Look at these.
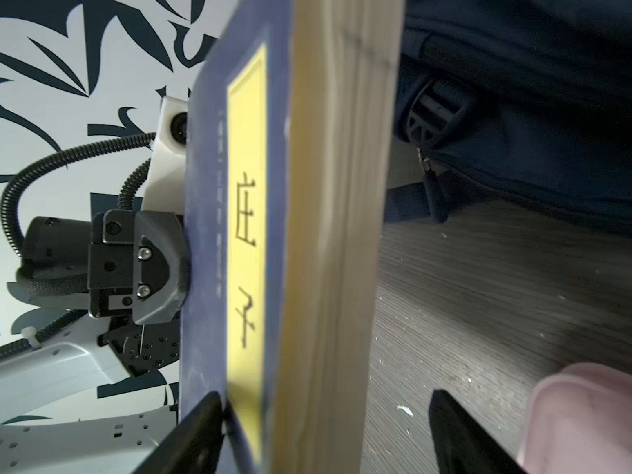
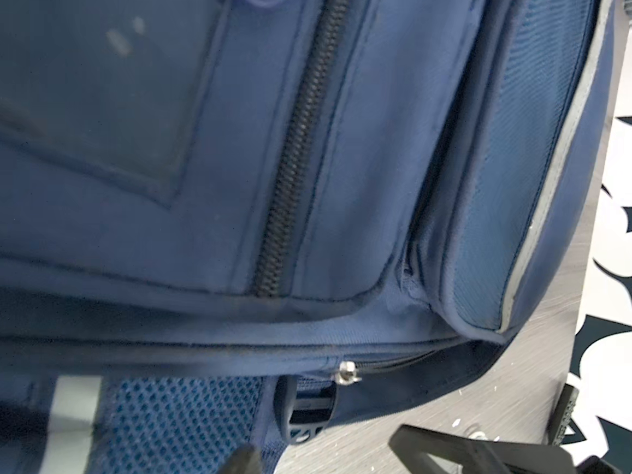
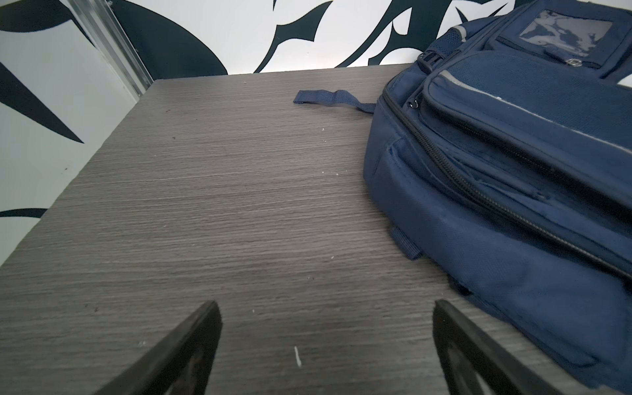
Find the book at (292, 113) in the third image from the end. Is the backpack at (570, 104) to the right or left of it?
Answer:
right
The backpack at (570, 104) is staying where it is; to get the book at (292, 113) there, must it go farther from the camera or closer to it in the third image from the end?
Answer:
farther
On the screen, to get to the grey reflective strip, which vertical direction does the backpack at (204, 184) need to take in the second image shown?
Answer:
up
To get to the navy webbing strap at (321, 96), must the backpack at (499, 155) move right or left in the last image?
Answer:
left
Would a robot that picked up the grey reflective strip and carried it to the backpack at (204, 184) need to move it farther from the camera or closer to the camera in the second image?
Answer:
closer
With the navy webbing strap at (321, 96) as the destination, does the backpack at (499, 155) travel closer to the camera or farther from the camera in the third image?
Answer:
farther
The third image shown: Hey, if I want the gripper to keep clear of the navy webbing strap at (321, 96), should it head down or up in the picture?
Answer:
down
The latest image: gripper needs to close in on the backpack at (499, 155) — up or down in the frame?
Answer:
up
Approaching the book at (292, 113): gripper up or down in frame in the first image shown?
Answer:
up
